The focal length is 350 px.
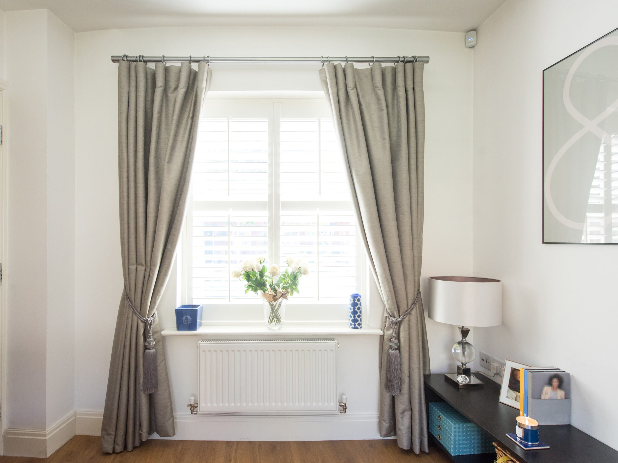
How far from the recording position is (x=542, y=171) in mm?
1826

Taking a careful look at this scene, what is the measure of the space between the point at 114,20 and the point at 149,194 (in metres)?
1.17

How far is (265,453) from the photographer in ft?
7.03

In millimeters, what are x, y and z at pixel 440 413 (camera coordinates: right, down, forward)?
(764, 1068, 2101)

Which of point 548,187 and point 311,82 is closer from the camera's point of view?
point 548,187

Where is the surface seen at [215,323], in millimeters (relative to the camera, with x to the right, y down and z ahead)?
(-654, 634, 2412)

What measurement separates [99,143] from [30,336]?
1.28 meters

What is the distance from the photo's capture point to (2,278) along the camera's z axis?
2036mm

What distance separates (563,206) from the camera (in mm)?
1712

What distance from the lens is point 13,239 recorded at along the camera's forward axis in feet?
6.77

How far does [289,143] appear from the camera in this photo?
96.2 inches

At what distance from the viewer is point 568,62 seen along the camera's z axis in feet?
5.53

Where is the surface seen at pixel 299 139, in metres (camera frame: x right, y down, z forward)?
(-0.07, -0.64, 2.44)

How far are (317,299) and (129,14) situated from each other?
222cm

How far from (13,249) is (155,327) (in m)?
0.98

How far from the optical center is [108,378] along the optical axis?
223 cm

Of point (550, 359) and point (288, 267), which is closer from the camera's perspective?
point (550, 359)

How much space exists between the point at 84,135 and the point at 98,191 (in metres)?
0.39

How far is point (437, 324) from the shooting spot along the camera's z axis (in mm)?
2383

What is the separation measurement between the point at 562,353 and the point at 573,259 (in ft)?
1.49
